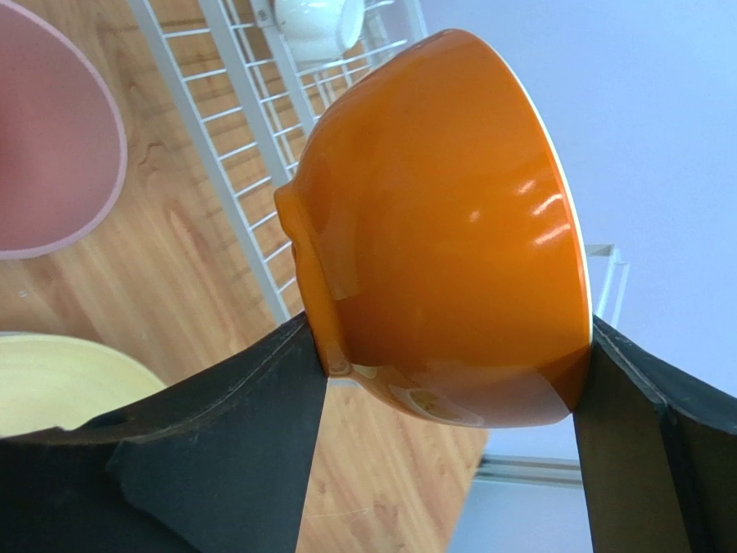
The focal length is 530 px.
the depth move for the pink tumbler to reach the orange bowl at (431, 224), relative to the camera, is closer
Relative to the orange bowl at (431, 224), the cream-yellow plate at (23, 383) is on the left in the image.
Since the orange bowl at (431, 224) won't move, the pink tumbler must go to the right in the image to meet it.
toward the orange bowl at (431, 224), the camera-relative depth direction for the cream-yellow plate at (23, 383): closer
